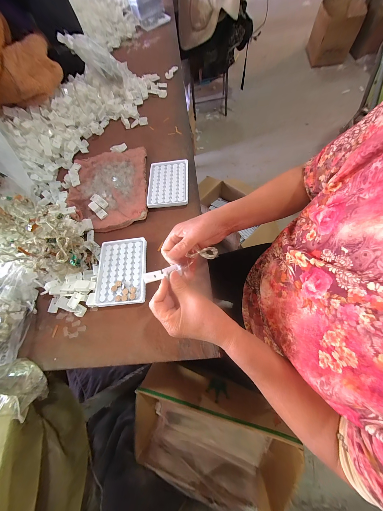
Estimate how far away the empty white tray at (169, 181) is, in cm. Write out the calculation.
Endpoints: (167, 161), (167, 207)
Actual size ≈ 10.9 cm
Size in the image = 207 − 161 = 46 px
Focal length ≈ 170 px
Distance from the camera = focal length × actual size / size in the image = 170 × 10.9 / 46 = 40.3 cm
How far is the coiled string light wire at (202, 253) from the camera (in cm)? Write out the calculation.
Endpoints: (185, 256), (218, 255)
Actual size ≈ 5.1 cm
Size in the image = √((218 − 185)² + (256 − 255)²) = 33 px
Distance from the camera = focal length × actual size / size in the image = 170 × 5.1 / 33 = 26.3 cm
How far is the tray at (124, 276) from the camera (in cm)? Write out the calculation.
Endpoints: (120, 240), (120, 305)
Actual size ≈ 13.0 cm
Size in the image = 305 − 240 = 65 px
Distance from the camera = focal length × actual size / size in the image = 170 × 13.0 / 65 = 34.0 cm
